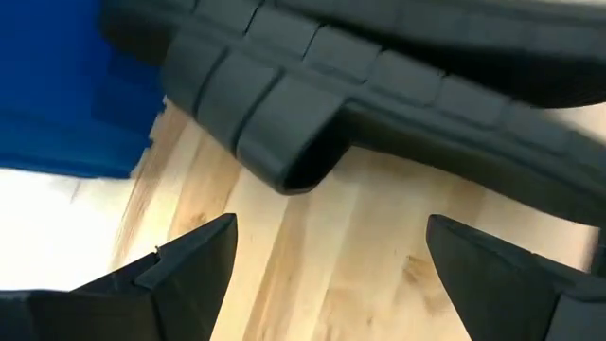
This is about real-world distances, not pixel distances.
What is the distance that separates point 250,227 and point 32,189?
0.233 meters

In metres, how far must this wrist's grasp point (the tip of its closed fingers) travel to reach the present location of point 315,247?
0.116

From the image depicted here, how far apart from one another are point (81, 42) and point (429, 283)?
27.2 centimetres

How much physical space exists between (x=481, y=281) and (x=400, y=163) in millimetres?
148

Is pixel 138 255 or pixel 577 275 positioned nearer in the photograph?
pixel 577 275

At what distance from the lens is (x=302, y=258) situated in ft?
0.724

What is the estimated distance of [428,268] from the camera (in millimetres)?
203

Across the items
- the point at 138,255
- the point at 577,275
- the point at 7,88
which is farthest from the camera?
the point at 138,255

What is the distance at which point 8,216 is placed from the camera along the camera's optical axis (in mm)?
294

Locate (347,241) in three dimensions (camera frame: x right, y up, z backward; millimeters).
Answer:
(29, -48, -217)

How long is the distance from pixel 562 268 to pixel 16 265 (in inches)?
15.71

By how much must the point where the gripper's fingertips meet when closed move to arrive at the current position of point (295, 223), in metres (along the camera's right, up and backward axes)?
(-0.017, -0.017, -0.115)

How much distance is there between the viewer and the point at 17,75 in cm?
16.6

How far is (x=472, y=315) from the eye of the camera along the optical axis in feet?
0.271

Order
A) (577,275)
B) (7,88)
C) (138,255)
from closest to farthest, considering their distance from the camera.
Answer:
(577,275)
(7,88)
(138,255)

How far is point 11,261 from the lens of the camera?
11.25 inches

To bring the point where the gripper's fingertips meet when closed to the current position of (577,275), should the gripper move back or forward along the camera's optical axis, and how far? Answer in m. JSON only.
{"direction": "back", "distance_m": 0.046}

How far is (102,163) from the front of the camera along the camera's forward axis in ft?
0.807

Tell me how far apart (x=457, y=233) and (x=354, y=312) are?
5.63 inches

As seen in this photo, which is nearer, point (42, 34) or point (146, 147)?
point (42, 34)

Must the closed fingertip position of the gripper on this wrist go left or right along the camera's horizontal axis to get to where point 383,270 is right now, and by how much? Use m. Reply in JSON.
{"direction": "right", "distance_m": 0.043}

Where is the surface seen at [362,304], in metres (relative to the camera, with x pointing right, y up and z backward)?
(0.038, -0.089, -0.208)

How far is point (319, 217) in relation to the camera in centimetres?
22.3

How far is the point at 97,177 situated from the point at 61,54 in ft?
0.351

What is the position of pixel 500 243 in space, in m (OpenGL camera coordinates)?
(0.051, -0.018, -0.079)

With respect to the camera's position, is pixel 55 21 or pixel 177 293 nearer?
pixel 177 293

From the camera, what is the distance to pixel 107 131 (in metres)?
0.229
